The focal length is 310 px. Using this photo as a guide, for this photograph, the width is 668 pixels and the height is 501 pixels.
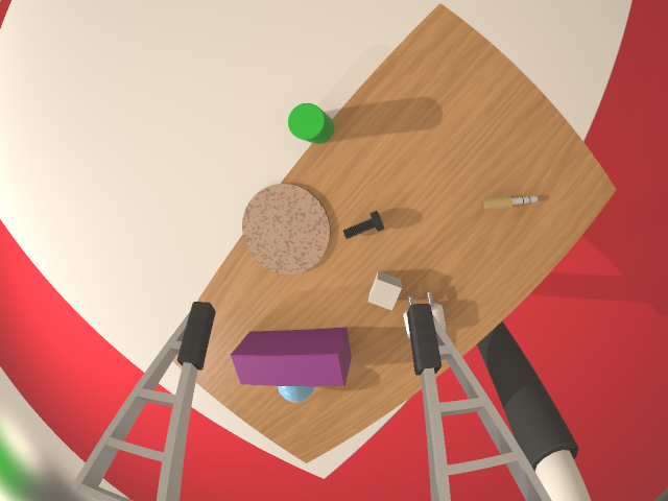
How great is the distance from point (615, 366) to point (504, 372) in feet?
4.39

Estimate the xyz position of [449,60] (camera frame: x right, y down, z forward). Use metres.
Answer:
(0.108, -0.179, 0.244)

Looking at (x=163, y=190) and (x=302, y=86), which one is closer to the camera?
(x=302, y=86)

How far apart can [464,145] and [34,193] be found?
67.2 centimetres

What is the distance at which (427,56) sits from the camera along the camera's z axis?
0.25m

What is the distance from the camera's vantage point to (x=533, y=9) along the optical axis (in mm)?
209

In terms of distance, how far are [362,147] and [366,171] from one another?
0.075 ft

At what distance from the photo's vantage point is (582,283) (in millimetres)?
1048

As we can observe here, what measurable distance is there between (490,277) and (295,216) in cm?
20.4

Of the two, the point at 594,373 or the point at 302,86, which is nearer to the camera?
the point at 302,86

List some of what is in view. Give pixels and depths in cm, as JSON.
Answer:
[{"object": "cube", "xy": [385, 290], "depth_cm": 28.5}, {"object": "cylinder", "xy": [310, 123], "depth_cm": 23.7}, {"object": "bolt", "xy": [365, 225], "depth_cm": 28.4}, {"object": "coaster", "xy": [286, 229], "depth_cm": 30.8}, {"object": "plug", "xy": [506, 201], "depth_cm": 25.9}, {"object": "block", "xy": [293, 357], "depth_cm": 28.6}]

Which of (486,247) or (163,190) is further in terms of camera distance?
(163,190)

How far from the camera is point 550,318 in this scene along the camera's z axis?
3.648 feet

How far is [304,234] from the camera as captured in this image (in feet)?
1.00

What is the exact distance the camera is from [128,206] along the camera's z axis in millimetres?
341

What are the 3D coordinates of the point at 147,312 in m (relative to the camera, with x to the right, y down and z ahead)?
(-0.259, 0.086, 0.378)

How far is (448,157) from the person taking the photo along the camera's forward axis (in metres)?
0.27

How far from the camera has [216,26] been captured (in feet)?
0.88
